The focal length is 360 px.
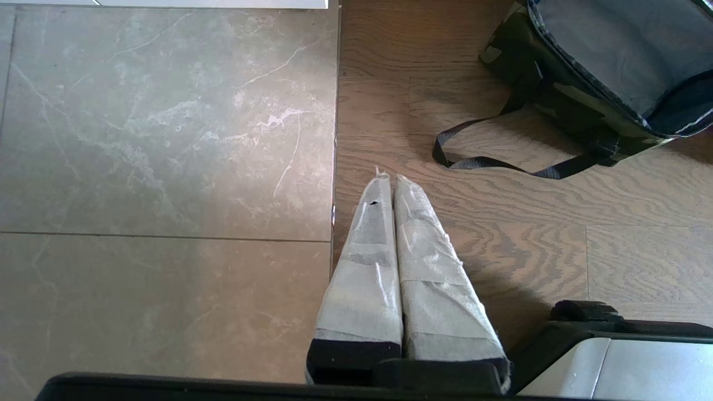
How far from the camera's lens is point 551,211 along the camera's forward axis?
63.2 centimetres

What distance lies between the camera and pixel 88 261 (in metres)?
0.627

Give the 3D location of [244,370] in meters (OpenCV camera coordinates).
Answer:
(-0.194, 0.274, 0.595)

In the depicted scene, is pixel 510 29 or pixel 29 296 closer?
pixel 510 29

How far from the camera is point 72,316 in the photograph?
2.041 feet

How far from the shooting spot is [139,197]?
0.632 meters

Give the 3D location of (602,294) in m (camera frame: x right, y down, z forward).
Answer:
(0.416, 0.153, 0.617)

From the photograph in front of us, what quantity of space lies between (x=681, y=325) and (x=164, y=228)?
0.742m

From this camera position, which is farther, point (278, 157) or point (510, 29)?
point (278, 157)

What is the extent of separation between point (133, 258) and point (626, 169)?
2.898 ft

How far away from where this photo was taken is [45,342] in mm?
620

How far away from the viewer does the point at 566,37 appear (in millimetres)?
650

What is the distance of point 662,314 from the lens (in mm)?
611

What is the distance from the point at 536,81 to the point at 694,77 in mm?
292

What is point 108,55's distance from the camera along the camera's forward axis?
663 millimetres

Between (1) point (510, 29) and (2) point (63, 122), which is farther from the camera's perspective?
(2) point (63, 122)

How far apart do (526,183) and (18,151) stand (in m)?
0.927

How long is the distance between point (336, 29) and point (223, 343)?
0.596 meters

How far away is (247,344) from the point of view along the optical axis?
60.0cm

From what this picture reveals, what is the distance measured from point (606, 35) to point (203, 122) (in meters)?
0.740

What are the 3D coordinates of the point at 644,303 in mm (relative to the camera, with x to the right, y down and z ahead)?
(486, 167, 614)
